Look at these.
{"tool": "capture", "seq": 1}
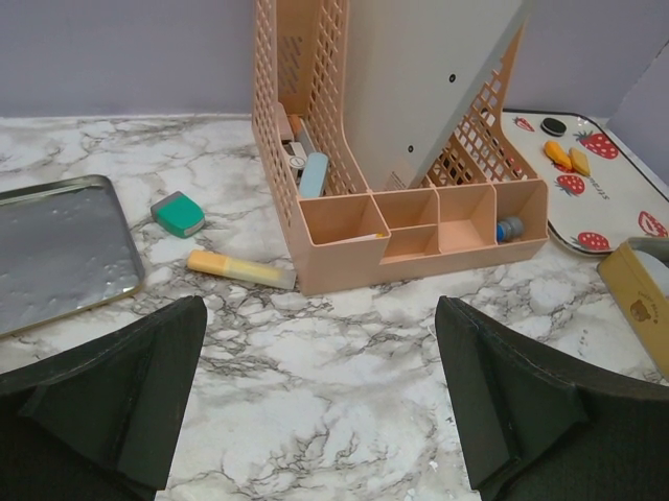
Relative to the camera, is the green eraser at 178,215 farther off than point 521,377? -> Yes.
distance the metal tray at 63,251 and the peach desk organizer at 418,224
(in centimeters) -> 40.4 centimetres.
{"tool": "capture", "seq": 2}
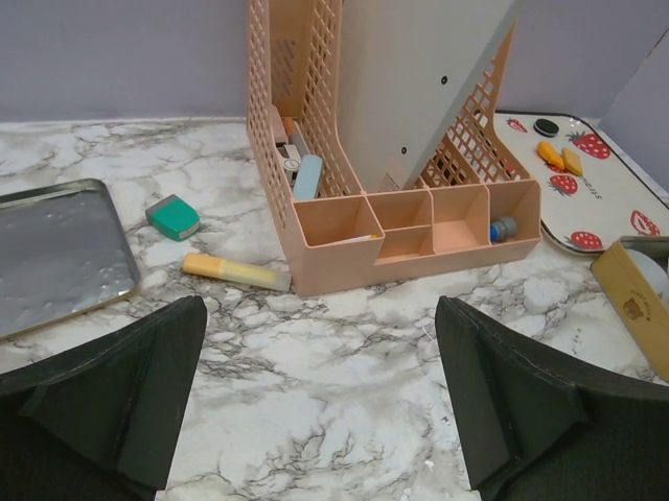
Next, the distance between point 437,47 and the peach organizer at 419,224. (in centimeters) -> 19.5 centimetres.
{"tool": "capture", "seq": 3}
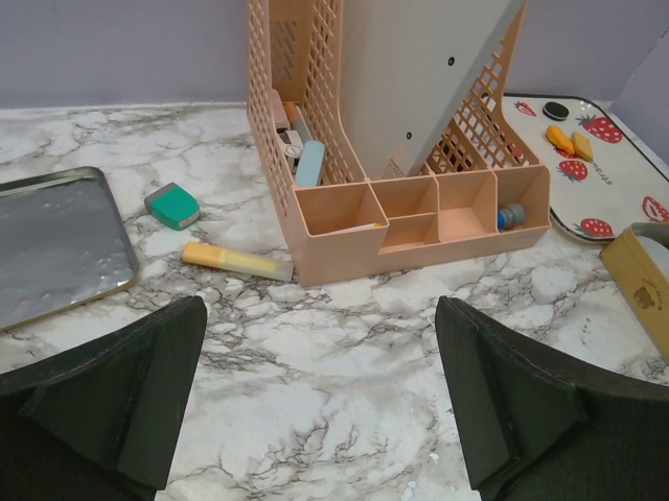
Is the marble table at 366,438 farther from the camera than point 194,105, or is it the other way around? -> Point 194,105.
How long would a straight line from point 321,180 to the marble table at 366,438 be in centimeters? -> 31.1 centimetres.
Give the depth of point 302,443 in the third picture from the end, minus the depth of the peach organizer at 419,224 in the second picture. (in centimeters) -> -14.0 centimetres.
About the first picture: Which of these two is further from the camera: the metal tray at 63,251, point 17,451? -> The metal tray at 63,251.
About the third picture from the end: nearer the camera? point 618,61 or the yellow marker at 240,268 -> The yellow marker at 240,268.
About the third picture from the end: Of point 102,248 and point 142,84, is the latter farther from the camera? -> Yes.
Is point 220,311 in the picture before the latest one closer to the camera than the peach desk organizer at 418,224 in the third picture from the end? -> Yes.
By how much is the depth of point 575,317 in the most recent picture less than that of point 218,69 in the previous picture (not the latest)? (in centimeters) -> 10.4 centimetres.
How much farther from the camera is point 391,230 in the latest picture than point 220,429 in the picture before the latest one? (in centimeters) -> 10.5 centimetres.
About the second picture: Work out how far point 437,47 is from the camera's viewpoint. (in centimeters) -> 41.4 centimetres.
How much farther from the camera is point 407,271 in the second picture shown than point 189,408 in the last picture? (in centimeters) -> 13.3 centimetres.
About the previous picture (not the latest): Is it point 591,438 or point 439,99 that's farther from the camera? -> Point 439,99.
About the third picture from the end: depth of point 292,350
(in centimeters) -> 41.4 centimetres.
